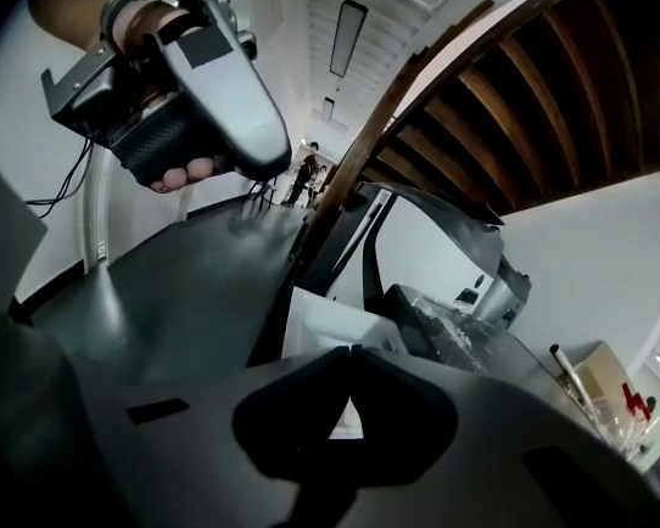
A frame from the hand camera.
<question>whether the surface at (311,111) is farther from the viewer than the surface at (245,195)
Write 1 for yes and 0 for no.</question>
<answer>1</answer>
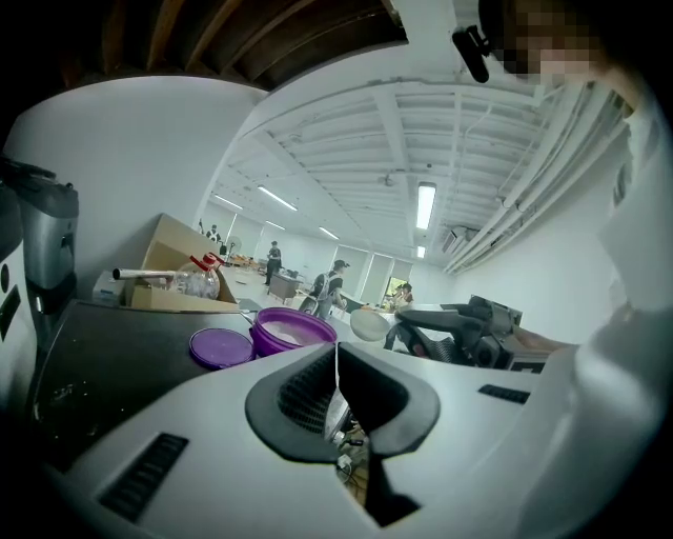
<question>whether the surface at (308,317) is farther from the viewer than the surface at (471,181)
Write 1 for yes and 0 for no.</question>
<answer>0</answer>
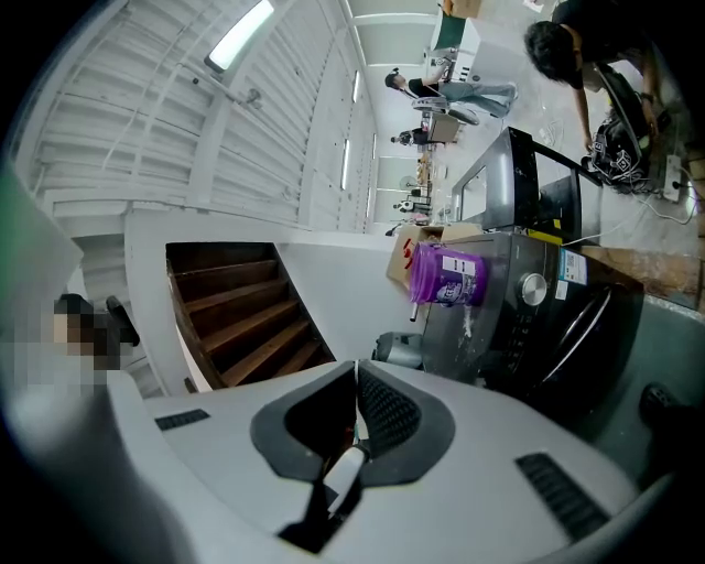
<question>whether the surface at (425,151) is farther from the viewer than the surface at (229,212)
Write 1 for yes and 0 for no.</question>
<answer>1</answer>
